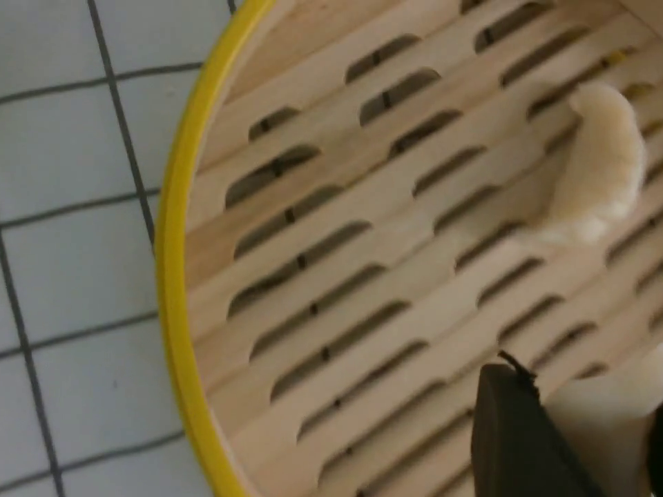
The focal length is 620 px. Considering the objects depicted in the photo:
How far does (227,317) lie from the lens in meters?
0.190

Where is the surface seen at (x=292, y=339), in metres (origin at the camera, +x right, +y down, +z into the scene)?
(-0.012, 0.028, 0.193)

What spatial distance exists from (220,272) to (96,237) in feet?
0.193

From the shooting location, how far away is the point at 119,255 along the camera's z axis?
0.724 ft

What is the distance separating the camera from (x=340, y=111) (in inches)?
8.04

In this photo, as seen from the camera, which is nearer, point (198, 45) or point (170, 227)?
point (170, 227)

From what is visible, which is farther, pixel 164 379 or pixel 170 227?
pixel 164 379

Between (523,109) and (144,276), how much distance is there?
5.73 inches

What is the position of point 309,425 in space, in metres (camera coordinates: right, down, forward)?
(-0.007, 0.055, 0.192)

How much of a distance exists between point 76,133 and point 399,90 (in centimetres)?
11.4

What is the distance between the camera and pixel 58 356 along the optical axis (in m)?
0.214

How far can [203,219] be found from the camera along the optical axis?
18.9cm

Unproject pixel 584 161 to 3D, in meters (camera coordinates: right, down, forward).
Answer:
(0.087, -0.030, 0.214)

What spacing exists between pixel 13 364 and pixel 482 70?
188mm

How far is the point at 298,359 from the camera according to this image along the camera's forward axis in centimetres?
19.3

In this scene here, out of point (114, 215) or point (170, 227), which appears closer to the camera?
point (170, 227)

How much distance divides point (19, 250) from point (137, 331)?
48 millimetres

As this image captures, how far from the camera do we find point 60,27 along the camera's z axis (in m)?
0.223

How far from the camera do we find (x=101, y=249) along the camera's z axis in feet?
0.721

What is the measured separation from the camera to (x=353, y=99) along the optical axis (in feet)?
0.676

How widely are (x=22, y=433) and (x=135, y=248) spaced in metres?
0.071
